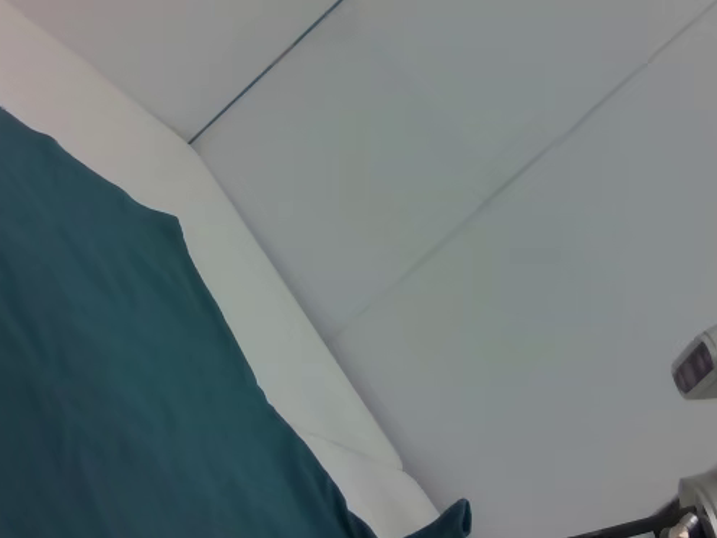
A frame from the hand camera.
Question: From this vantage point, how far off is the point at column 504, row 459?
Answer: Its depth is about 90.2 centimetres.

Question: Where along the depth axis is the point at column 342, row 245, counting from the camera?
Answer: Looks like 107.8 centimetres.

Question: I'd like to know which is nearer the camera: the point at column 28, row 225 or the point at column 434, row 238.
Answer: The point at column 28, row 225 is nearer.

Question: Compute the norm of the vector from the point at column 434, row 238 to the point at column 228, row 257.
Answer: My estimate is 24.2 centimetres.

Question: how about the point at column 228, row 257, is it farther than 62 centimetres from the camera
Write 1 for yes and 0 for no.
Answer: 1

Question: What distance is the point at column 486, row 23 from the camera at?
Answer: I'd say 106.3 centimetres.

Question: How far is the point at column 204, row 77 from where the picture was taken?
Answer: Roughly 115.3 centimetres.

